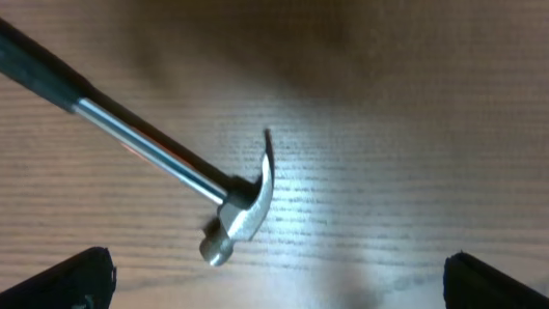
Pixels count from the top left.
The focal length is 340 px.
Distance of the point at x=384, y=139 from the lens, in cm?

I'd say 16.4 cm.

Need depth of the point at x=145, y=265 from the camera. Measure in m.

It's roughly 0.194 m from the lens.

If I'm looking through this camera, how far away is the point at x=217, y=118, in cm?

16.4 cm or so.

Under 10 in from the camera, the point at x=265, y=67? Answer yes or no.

yes

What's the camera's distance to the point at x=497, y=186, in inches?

I'd estimate 6.7 in.

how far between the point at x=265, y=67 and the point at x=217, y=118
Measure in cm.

Somewhere around 3.4 cm.

